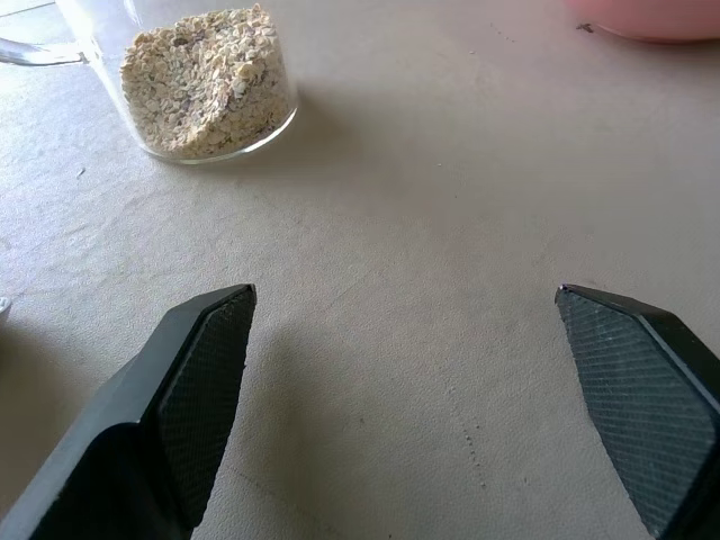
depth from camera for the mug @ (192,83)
154 millimetres
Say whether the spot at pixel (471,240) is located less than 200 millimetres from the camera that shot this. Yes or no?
Yes
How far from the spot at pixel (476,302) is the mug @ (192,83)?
121 millimetres
